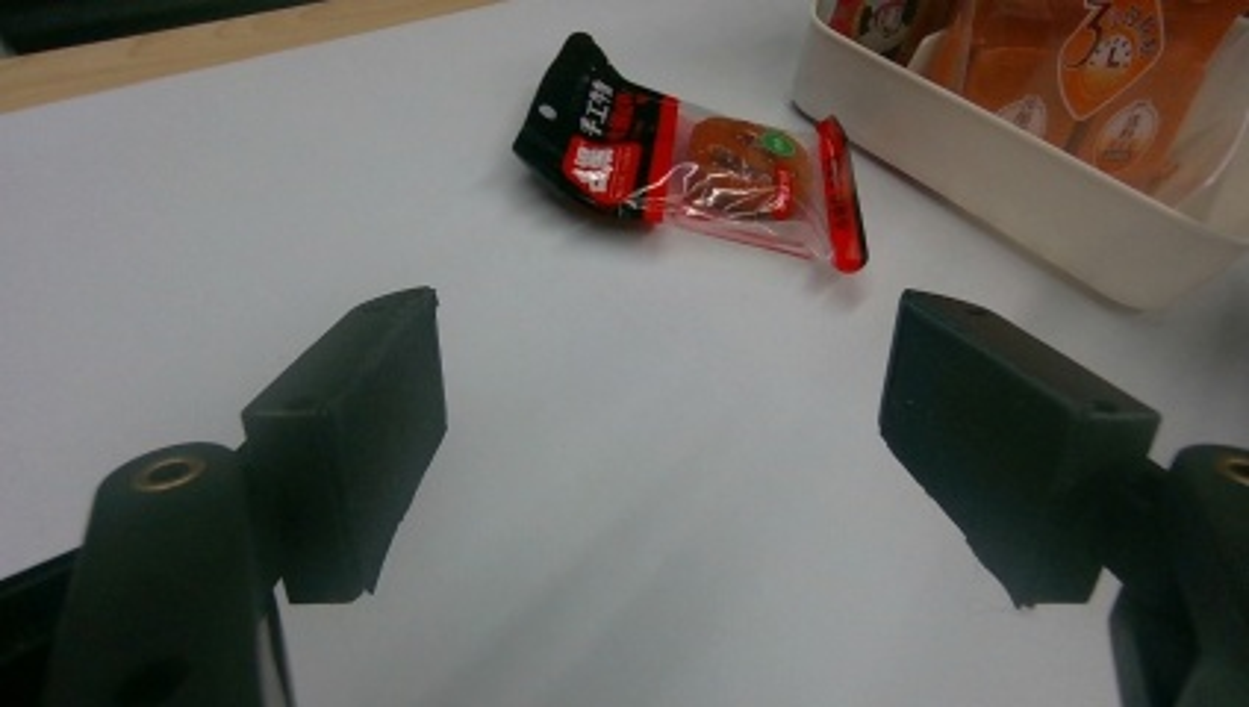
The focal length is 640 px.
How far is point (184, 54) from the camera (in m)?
0.30
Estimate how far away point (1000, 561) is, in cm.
8.1
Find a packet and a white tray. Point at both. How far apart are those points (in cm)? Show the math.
Packet: at (658, 160), depth ~ 28.0 cm
White tray: at (1141, 251), depth ~ 27.5 cm
Offset in the image plane ~ 21.3 cm
Depth offset = 28.0 - 27.5 = 0.5 cm
Total distance = sqrt(offset in the image plane**2 + depth offset**2) = sqrt(21.3**2 + 0.5**2) = 21.3 cm
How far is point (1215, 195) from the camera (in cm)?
33.0
